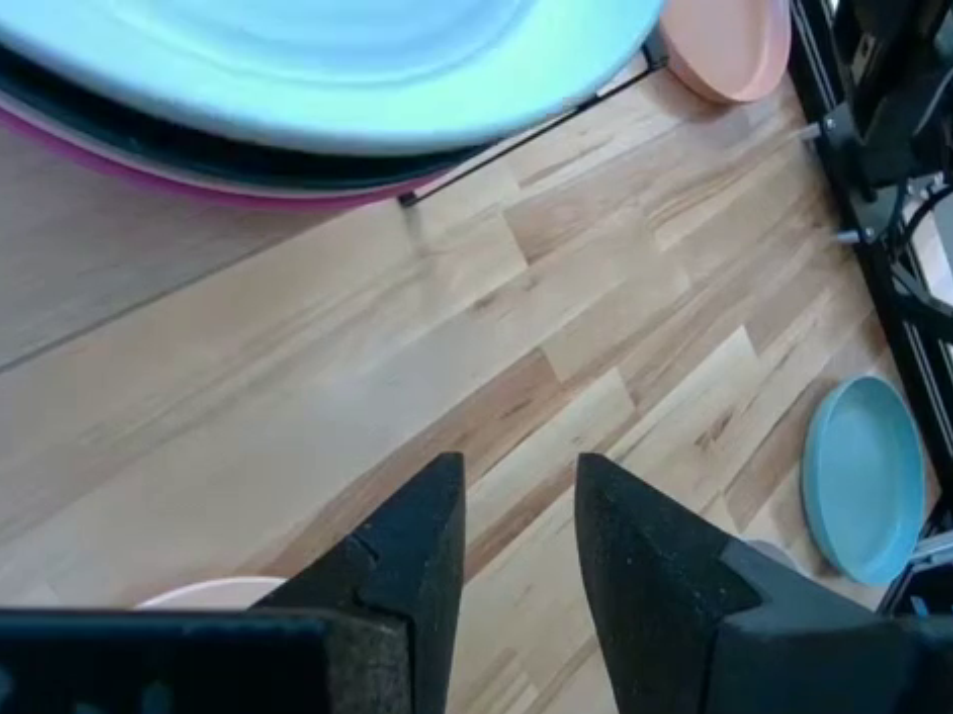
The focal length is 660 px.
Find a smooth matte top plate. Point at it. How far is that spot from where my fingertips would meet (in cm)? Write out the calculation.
Where the fingertips would meet: pixel (530, 484), depth ≈ 11.0 cm
Smooth matte top plate: pixel (862, 462), depth ≈ 60.9 cm
Ahead = object depth − fingertip depth = 60.9 − 11.0 = 49.9 cm
Right of the fingertips ≈ 35.8 cm
Down from the fingertips ≈ 6.7 cm
Total distance = √(ahead² + right² + down²) = √(49.9² + 35.8² + 6.7²) = 61.8 cm
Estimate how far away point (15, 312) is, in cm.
14.2
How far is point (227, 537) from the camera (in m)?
0.301
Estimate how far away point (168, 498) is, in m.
0.289
